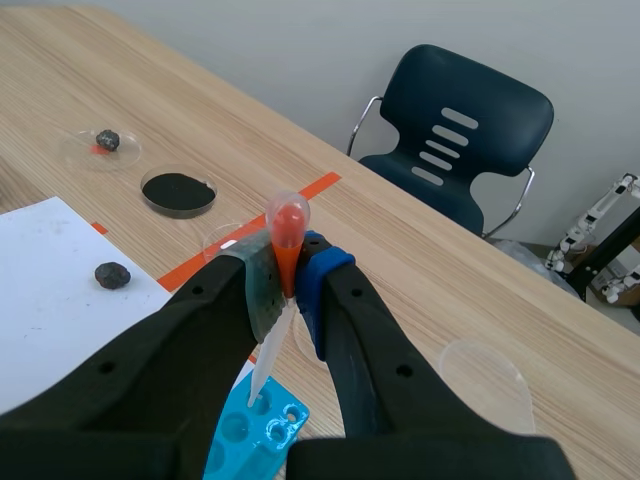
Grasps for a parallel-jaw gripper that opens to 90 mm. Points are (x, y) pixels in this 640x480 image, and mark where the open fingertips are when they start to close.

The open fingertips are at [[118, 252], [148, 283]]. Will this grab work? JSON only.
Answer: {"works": false, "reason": "slips"}

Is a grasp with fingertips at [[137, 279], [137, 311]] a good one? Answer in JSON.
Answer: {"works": false, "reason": "misses"}

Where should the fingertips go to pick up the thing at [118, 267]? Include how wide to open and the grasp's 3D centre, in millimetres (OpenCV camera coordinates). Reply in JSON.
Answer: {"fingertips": [[96, 263], [130, 295]], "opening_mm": 50, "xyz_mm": [-200, 39, 365]}

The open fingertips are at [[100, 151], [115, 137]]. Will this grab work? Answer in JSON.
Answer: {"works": true}

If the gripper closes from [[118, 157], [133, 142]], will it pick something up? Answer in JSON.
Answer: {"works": false, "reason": "misses"}

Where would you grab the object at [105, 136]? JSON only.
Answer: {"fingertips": [[90, 137], [126, 150]]}

